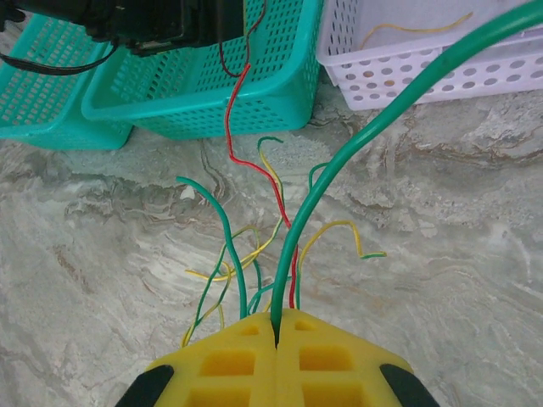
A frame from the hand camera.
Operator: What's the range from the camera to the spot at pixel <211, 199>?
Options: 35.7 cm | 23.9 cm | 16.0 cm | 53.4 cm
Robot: 35.7 cm
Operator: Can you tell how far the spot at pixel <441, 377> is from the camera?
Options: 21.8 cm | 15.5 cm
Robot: 21.8 cm
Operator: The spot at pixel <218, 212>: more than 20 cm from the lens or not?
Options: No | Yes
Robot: Yes
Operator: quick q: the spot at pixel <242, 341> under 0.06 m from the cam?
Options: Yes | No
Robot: No
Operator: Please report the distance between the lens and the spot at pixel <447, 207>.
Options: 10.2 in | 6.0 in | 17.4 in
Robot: 10.2 in
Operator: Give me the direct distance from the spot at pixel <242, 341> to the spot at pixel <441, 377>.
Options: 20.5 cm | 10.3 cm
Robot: 20.5 cm
